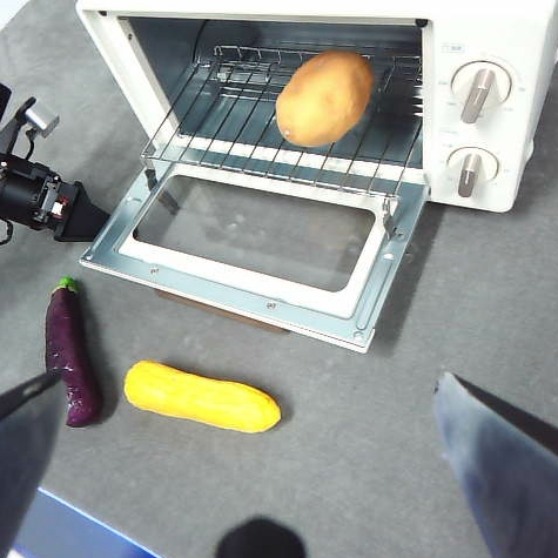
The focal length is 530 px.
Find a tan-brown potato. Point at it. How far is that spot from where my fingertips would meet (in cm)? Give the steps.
Where the fingertips would meet: at (252, 382), depth ≈ 13.4 cm
Tan-brown potato: at (325, 96), depth ≈ 40.9 cm
Forward = object depth - fingertip depth = 40.9 - 13.4 = 27.5 cm
Right of the fingertips ≈ 5.7 cm
Down from the fingertips ≈ -16.7 cm
Distance = sqrt(forward^2 + right^2 + down^2) = sqrt(27.5^2 + 5.7^2 + (-16.7)^2) = 32.7 cm
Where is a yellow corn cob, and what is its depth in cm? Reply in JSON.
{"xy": [202, 398], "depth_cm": 41.3}
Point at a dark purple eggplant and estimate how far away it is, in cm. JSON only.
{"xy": [69, 350], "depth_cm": 46.8}
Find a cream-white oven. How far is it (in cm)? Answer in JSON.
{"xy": [508, 141], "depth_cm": 37.7}
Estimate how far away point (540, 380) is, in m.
0.39
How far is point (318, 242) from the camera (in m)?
0.51
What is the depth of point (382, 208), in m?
0.46
